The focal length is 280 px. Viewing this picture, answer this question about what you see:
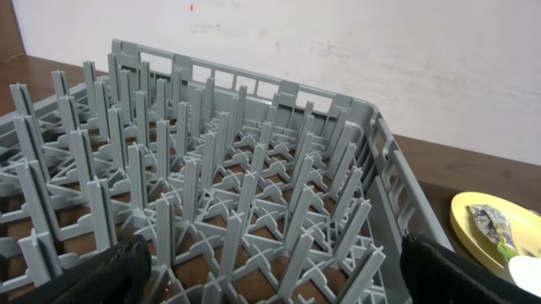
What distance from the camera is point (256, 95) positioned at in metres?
0.486

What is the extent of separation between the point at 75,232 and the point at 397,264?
30.7 cm

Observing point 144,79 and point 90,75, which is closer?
point 90,75

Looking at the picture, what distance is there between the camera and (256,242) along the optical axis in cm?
28.5

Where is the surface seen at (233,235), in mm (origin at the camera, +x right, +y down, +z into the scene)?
(-29, 61, 204)

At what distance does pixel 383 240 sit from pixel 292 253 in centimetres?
13.6

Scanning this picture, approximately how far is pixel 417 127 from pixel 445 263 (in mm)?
621

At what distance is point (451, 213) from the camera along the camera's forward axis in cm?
38.4

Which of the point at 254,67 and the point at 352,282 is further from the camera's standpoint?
the point at 254,67

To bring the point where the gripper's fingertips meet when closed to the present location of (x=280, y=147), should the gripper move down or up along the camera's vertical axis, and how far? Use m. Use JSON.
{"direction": "up", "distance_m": 0.043}

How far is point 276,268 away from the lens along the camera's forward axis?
270 millimetres

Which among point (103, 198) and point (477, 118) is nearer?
point (103, 198)

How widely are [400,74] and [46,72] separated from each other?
71.5 cm

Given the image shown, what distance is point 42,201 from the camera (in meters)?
0.222

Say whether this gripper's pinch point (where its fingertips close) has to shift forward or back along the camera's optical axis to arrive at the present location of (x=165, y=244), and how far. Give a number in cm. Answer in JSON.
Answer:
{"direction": "forward", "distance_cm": 12.7}

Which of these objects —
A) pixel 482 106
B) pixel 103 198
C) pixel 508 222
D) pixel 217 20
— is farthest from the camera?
pixel 482 106

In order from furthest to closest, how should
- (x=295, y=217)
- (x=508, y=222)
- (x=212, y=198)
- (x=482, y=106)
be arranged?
(x=482, y=106) → (x=508, y=222) → (x=212, y=198) → (x=295, y=217)

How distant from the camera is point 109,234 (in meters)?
0.232

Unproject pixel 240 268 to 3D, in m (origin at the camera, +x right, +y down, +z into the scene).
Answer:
(-0.030, 0.107, 0.253)

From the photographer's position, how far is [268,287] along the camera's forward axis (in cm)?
25.0

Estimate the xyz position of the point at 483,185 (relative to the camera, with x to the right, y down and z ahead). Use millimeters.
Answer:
(401, 61, 516)

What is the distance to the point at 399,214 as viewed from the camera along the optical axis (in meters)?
0.281

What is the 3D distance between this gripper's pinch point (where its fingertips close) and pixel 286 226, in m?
0.219

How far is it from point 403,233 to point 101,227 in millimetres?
272

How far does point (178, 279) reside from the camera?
0.793 ft

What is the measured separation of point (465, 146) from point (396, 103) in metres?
0.212

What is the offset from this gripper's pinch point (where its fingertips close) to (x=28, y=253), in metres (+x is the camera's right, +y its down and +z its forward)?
(-0.138, 0.024, 0.059)
